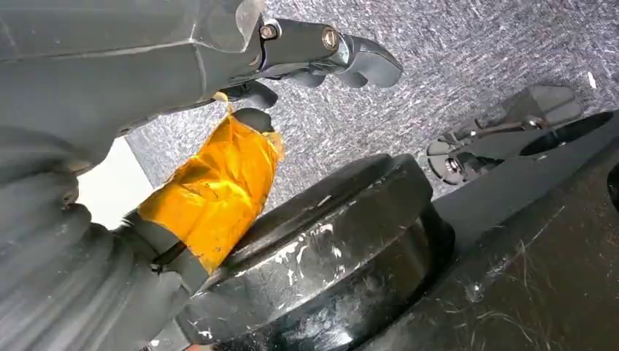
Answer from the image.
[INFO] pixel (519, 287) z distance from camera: 10.6 cm
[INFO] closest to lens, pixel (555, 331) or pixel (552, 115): pixel (555, 331)
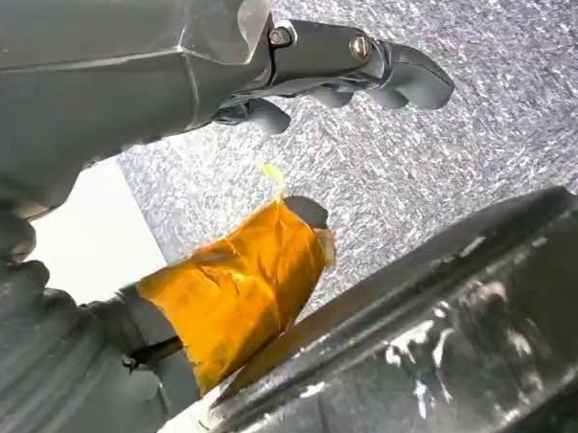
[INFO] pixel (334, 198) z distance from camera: 82.6 cm
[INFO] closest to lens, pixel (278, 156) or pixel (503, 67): pixel (503, 67)
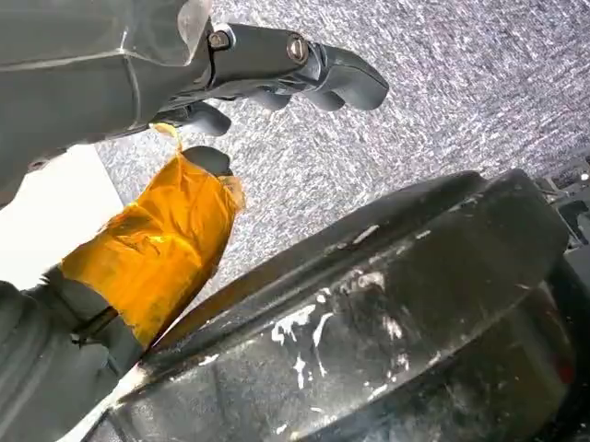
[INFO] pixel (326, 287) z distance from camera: 6.2 cm
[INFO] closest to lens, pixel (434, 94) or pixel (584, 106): pixel (584, 106)
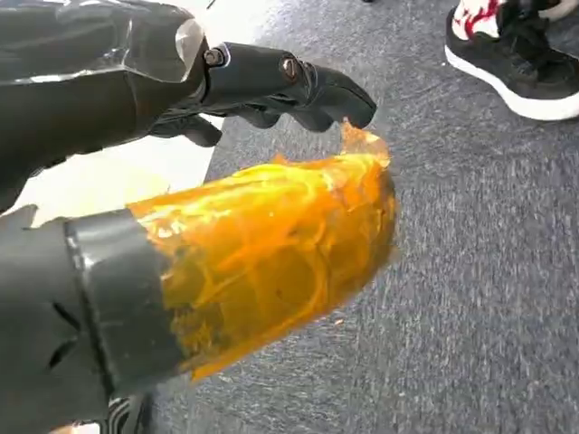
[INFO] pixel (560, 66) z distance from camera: 48.9 cm
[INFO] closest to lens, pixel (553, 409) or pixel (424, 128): pixel (553, 409)
